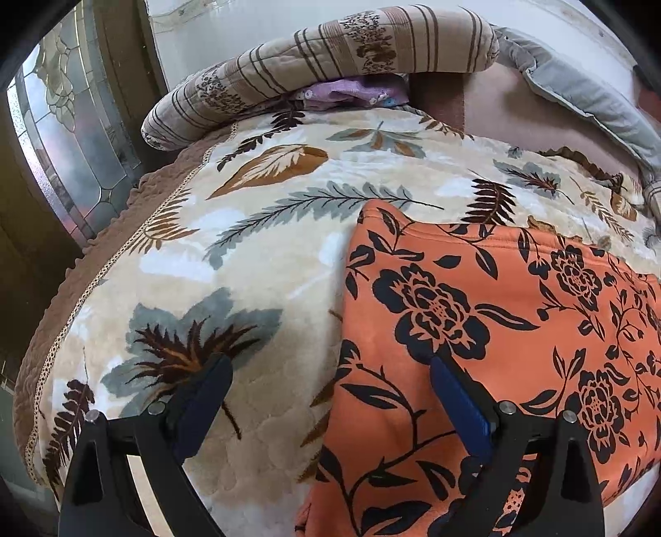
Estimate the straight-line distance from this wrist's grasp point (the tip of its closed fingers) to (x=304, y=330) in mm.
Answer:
42

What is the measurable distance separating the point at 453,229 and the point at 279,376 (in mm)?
176

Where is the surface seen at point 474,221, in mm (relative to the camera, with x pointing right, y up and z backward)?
(155, 67, -233)

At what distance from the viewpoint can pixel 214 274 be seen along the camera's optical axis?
213mm

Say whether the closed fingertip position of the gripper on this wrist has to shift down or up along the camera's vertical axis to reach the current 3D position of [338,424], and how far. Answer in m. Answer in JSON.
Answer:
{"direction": "down", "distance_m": 0.031}

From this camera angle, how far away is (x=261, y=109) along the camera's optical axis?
16.39 inches

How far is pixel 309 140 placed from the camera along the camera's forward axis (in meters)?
0.37

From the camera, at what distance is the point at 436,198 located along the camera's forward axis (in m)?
0.26

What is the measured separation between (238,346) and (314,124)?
40.6 cm

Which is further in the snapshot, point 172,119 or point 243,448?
point 172,119

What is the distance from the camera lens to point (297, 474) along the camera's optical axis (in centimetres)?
11.0

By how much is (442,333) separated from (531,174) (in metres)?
0.40

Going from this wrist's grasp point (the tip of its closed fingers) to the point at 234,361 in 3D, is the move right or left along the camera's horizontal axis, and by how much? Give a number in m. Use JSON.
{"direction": "left", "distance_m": 0.063}

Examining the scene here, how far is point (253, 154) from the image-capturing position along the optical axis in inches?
14.43

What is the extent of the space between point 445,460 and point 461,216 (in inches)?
9.16

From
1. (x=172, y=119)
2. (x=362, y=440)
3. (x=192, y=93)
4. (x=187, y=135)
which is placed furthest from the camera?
(x=187, y=135)

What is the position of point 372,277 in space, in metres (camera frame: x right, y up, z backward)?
(0.026, 0.004, -0.153)

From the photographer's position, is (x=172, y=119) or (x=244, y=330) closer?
(x=244, y=330)

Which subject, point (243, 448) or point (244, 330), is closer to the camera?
point (243, 448)

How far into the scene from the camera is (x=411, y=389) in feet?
0.37

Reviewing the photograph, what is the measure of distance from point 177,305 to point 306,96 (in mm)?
409

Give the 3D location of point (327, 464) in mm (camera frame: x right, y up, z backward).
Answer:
(-1, -81, -93)

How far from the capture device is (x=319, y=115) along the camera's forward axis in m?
0.40

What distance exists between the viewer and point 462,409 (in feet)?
0.23

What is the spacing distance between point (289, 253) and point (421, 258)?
0.11 m

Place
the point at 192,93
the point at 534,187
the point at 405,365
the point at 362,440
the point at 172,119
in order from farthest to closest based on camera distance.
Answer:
the point at 172,119 > the point at 192,93 > the point at 534,187 > the point at 405,365 > the point at 362,440

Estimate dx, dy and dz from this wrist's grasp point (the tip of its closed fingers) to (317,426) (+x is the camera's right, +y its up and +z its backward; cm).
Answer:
(-0.7, -4.7, 0.2)
